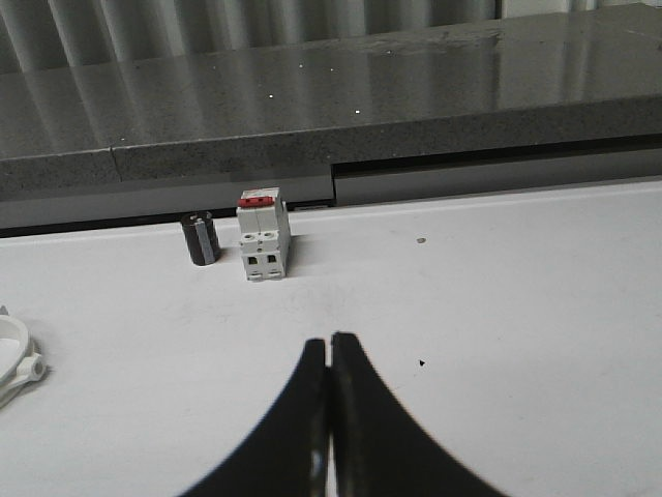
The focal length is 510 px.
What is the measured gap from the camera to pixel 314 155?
0.534 meters

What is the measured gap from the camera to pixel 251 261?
1.494 feet

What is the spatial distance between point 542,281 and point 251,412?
0.252m

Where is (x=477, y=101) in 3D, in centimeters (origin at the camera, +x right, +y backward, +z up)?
(15.9, -54.3, 14.3)

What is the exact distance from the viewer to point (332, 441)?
99 mm

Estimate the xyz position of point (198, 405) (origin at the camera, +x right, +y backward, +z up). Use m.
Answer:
(-0.087, -0.343, -0.113)

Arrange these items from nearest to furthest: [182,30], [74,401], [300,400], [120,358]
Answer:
[300,400]
[74,401]
[120,358]
[182,30]

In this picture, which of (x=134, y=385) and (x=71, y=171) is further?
(x=71, y=171)

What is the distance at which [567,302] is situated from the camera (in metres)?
0.391

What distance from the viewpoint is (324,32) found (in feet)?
3.603

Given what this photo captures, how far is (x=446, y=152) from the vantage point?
559mm

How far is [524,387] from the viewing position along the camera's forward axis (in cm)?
32.4

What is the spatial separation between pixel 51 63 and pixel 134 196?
78.0cm

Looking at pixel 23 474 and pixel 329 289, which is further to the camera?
pixel 329 289

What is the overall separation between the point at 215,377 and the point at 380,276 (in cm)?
16.5

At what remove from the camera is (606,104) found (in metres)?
0.500

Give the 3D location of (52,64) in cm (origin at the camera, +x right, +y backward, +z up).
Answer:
(-61.9, -115.6, 38.6)

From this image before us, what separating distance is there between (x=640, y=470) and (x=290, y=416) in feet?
0.885

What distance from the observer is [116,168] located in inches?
21.46

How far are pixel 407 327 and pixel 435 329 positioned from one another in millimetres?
21

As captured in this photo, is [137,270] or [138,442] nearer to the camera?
[138,442]

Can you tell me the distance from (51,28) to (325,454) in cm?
129.6

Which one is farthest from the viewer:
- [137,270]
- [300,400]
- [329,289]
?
[137,270]
